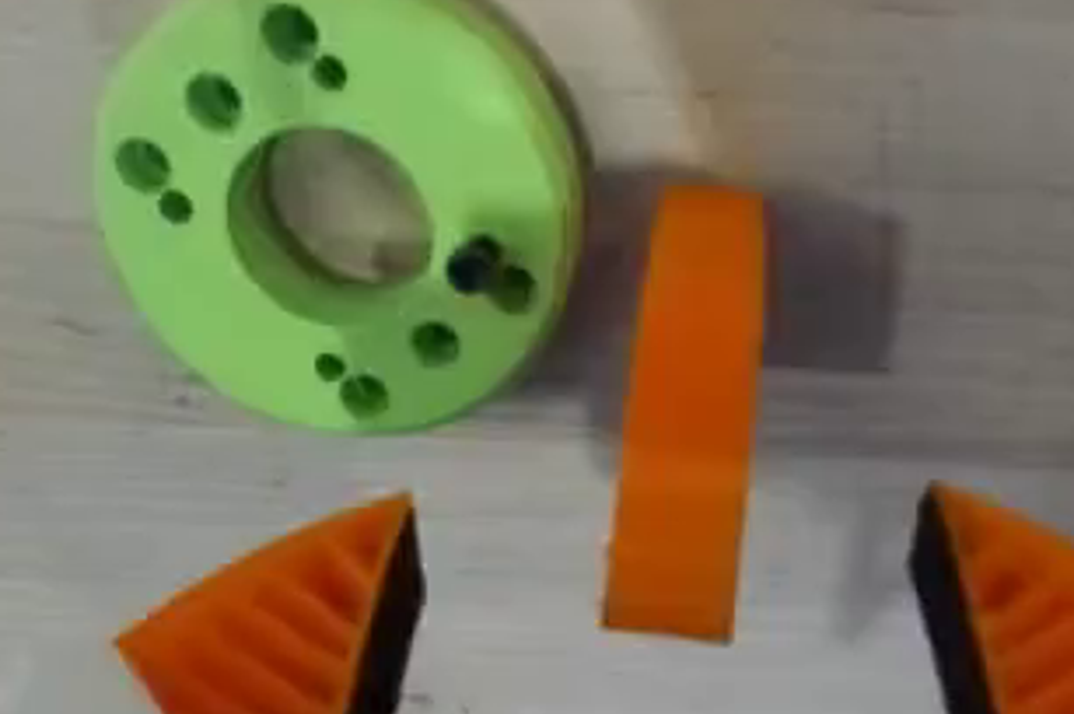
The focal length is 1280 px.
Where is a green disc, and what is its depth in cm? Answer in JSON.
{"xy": [330, 40], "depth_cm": 21.6}
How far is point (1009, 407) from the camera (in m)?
0.263
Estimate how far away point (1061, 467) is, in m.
0.269
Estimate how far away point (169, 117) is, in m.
0.225
